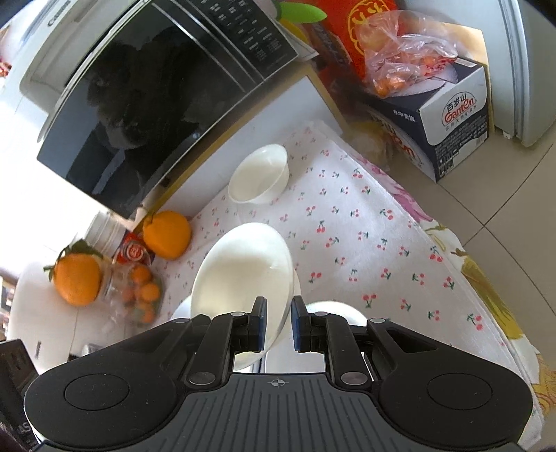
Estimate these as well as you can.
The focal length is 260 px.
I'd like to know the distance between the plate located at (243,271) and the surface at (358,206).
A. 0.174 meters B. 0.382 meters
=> A.
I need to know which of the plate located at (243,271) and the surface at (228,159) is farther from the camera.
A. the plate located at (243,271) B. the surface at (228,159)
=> B.
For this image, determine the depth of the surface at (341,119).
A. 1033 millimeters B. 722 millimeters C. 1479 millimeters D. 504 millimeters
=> D.
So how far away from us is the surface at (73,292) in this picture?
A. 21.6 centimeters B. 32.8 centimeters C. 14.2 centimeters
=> B.
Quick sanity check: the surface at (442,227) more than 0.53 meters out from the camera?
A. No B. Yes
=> A.
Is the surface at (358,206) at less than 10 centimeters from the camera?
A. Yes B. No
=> B.
